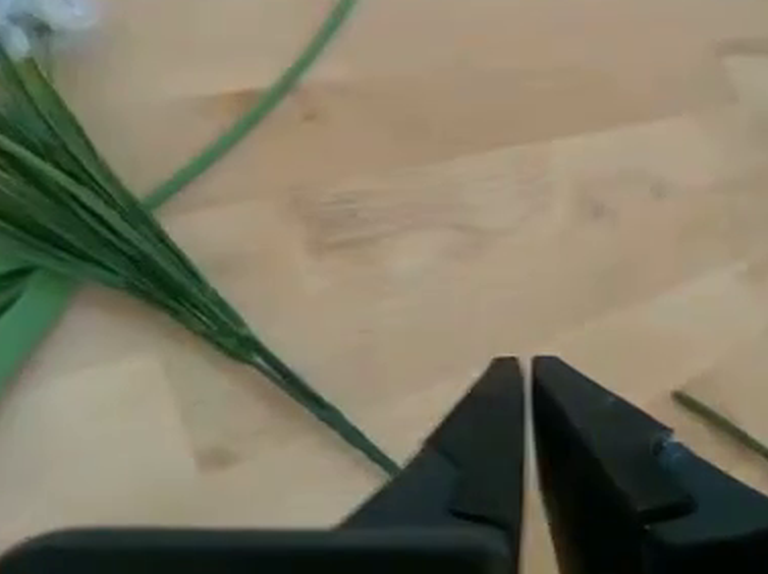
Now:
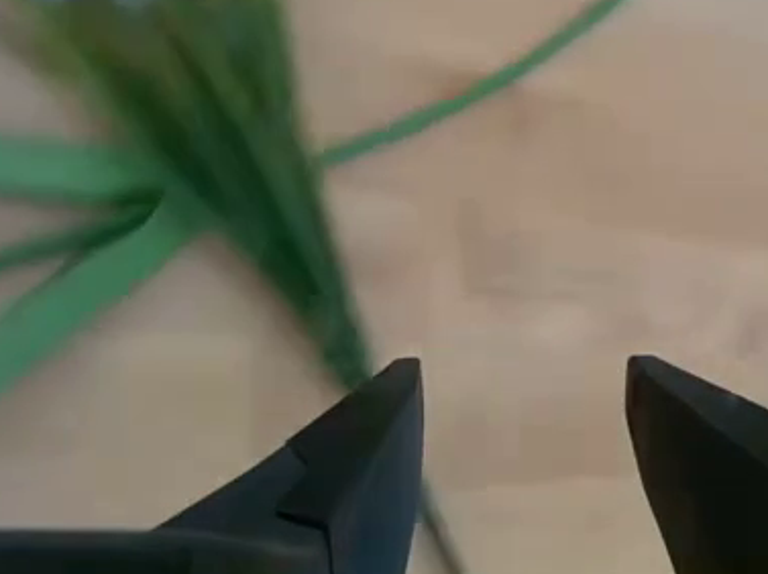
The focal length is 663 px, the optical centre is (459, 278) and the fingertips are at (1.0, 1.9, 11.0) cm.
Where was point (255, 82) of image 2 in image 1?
[68, 161]
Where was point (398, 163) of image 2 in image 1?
[218, 181]
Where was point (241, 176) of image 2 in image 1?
[83, 229]
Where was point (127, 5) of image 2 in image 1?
out of view
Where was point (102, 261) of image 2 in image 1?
[2, 329]
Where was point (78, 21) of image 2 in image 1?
out of view
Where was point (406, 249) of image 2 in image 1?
[249, 242]
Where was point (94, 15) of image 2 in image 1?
out of view
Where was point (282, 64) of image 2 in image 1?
[82, 139]
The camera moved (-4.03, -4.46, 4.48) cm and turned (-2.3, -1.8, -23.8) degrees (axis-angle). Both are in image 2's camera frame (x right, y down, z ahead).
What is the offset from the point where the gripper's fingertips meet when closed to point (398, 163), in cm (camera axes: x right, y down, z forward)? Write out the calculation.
In image 1: (218, 181)
Lens distortion: small
Corrected for the turn = (218, 181) rotated by (2.3, 1.8, 23.8) degrees = (303, 70)
Parallax in x = 303 − 398 = -95 px
Pixels from centre = 303 − 459 = -156 px
Depth = (focal length × move right − pixels from centre × move ahead) ÷ parallax = (663 × (-4.03) − (-156) × 4.48) ÷ (-95) = (-2671.89 − (-698.88)) ÷ (-95) = -1973.01 ÷ (-95) = 20.8 cm
Right of the camera = (x − centre x) × depth ÷ focal length = (398 − 459) × 20.8 ÷ 663 = -1.9 cm
Down from the camera = (y − centre y) × depth ÷ focal length = (163 − 278) × 20.8 ÷ 663 = -3.6 cm
From the fingertips = (right, down, depth) − fingertips = (-1.9, -3.6, 20.8) − (1.0, 1.9, 11.0) = (-2.9, -5.5, 9.8) cm
Would the fingertips close on that exact spot? no
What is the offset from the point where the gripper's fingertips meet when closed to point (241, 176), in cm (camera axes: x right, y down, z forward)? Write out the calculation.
In image 1: (83, 229)
Lens distortion: small
Corrected for the turn = (83, 229) rotated by (2.3, 1.8, 23.8) degrees = (163, 61)
Parallax in y = 61 − 176 = -115 px
Pixels from centre = 61 − 278 = -217 px
Depth = (focal length × move down − pixels from centre × move ahead) ÷ parallax = (663 × (-4.46) − (-217) × 4.48) ÷ (-115) = (-2956.98 − (-972.16)) ÷ (-115) = -1984.82 ÷ (-115) = 17.3 cm
Right of the camera = (x − centre x) × depth ÷ focal length = (241 − 459) × 17.3 ÷ 663 = -5.7 cm
Down from the camera = (y − centre y) × depth ÷ focal length = (176 − 278) × 17.3 ÷ 663 = -2.7 cm
From the fingertips = (right, down, depth) − fingertips = (-5.7, -2.7, 17.3) − (1.0, 1.9, 11.0) = (-6.7, -4.6, 6.3) cm
Would the fingertips close on that exact spot? no
